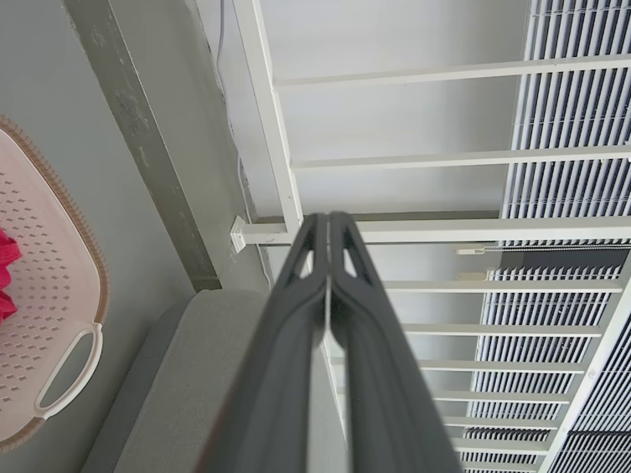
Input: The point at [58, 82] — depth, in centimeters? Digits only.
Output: 57.3
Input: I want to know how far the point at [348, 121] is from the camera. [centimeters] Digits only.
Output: 106.1
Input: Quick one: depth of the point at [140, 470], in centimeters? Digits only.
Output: 54.7
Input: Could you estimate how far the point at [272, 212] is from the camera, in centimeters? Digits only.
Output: 123.4
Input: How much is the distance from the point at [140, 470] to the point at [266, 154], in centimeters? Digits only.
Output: 78.9
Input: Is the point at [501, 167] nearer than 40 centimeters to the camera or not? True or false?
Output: false
